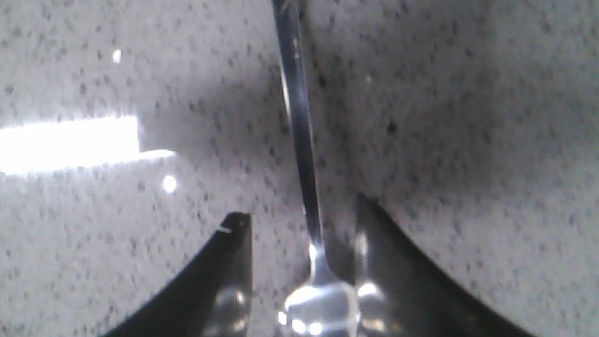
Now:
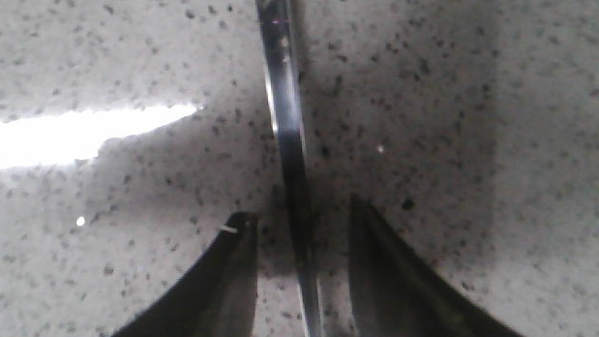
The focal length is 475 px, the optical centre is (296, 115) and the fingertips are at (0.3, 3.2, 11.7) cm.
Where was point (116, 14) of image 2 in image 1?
out of view
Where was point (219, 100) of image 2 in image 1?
[233, 36]
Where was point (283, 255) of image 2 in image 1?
[288, 174]
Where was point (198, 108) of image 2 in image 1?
[216, 43]
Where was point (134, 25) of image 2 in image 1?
out of view
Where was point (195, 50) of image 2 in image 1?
out of view
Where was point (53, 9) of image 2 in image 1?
out of view
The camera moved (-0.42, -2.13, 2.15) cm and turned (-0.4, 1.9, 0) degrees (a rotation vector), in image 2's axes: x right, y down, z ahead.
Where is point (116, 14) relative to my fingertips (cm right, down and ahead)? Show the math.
In image 1: out of view, so can't triangulate
Estimated depth ≈ 11.7 cm
Right of the camera = (x − centre x) × depth / focal length = (116 − 296) × 11.7 / 475 = -4.4 cm
Down from the camera = (y − centre y) × depth / focal length = (14 − 115) × 11.7 / 475 = -2.5 cm
Offset = (right, down, depth) − fingertips = (-4.4, -2.5, 11.7) − (0.3, 3.2, 11.7) = (-4.7, -5.7, 0.0) cm
Between the fingers? no
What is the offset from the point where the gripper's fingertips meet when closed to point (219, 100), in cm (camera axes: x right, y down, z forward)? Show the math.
In image 1: (233, 36)
Lens distortion: small
Without the rotation = (233, 36) rotated by (0.4, -1.9, 0) degrees = (217, 32)
Parallax in y = 32 − 100 = -68 px
Pixels from centre = 32 − 115 = -83 px
Depth = (focal length × move down − pixels from centre × move ahead) / parallax = (475 × (-2.13) − (-83) × 2.15) / (-68) = (-1011.75 − (-178.45)) / (-68) = -833.3 / (-68) = 12.3 cm
Right of the camera = (x − centre x) × depth / focal length = (219 − 296) × 12.3 / 475 = -2.0 cm
Down from the camera = (y − centre y) × depth / focal length = (100 − 115) × 12.3 / 475 = -0.4 cm
Offset = (right, down, depth) − fingertips = (-2.0, -0.4, 12.3) − (0.3, 3.2, 11.7) = (-2.3, -3.6, 0.6) cm
Between the fingers? no
